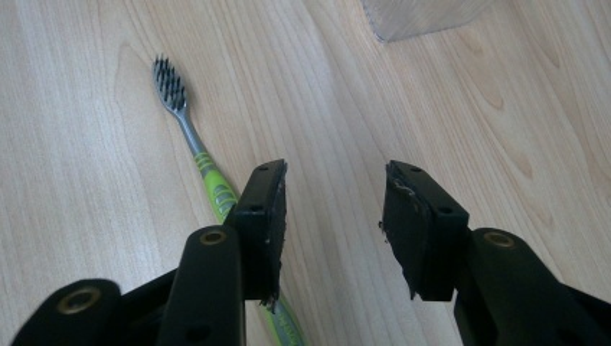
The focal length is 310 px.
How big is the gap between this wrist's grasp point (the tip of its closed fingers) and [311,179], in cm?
7.0

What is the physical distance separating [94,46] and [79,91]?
0.089ft

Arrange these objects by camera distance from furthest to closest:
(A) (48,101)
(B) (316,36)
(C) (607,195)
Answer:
(C) (607,195) → (B) (316,36) → (A) (48,101)

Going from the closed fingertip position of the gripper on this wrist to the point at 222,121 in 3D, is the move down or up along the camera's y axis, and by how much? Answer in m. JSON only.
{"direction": "up", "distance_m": 0.036}

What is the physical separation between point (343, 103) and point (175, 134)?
10.1 cm

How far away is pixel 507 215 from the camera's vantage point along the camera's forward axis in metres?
0.202

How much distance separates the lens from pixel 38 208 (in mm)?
154

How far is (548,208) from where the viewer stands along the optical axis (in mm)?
209

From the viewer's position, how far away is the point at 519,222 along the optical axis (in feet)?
0.667

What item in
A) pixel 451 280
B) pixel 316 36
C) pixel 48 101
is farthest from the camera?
pixel 316 36

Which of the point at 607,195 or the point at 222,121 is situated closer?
the point at 222,121

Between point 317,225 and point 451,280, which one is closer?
point 451,280

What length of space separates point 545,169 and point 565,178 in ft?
0.056

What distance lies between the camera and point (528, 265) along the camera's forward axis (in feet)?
0.204

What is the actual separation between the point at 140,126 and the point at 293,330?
0.442 feet

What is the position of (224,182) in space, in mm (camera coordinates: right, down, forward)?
(-42, 5, 163)

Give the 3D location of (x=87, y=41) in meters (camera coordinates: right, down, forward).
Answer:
(-0.121, -0.073, 0.173)

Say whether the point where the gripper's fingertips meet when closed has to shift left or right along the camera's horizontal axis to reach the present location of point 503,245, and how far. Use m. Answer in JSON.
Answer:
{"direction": "right", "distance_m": 0.035}

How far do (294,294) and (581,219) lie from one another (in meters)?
0.203

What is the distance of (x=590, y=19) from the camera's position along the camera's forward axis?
248 mm

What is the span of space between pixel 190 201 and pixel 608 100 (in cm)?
30.7

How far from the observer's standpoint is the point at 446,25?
0.696ft

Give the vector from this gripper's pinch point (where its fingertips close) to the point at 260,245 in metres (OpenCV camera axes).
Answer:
(-0.020, 0.011, -0.036)

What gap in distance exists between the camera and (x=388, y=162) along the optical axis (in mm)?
193

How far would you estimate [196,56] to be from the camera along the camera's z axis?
0.599 ft

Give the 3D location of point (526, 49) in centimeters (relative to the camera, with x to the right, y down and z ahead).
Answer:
(16.4, -9.1, 23.0)
